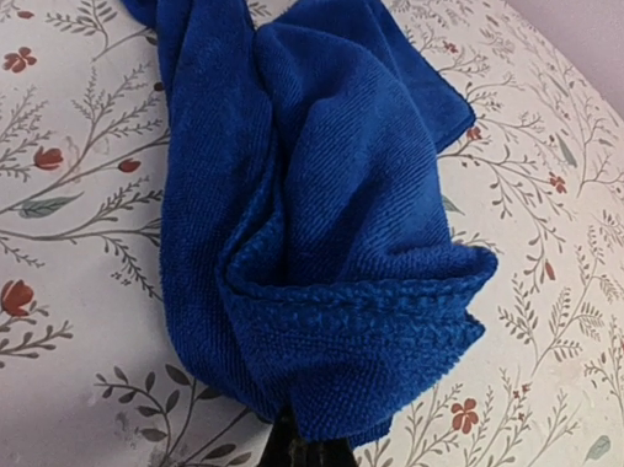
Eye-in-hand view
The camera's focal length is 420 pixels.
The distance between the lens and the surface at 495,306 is 0.174 m.
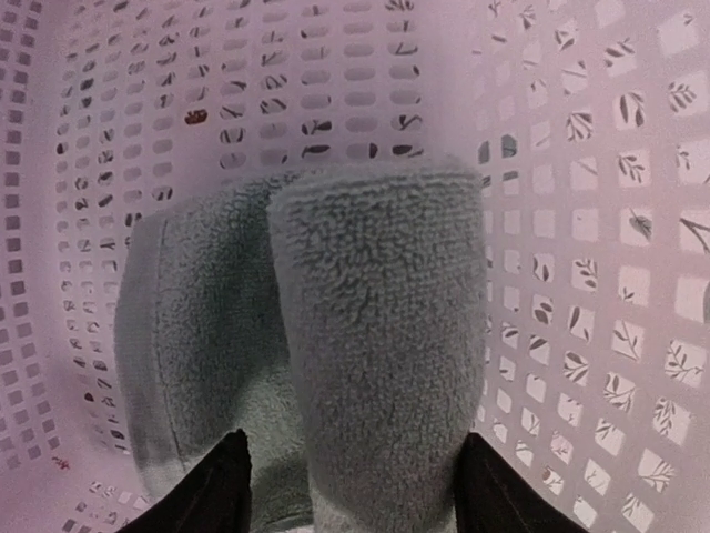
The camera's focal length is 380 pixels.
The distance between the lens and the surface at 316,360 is 0.079 m.
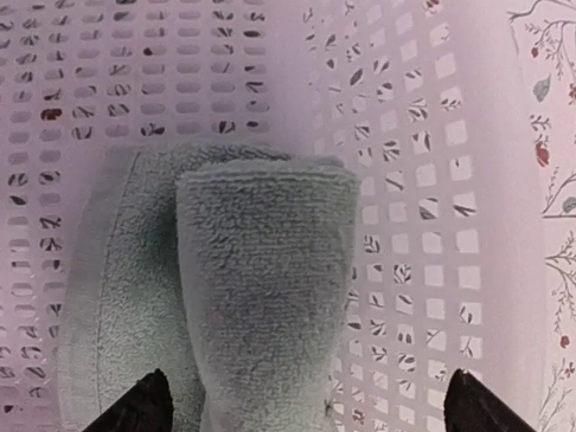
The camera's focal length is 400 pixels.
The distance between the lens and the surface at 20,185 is 0.154 m.
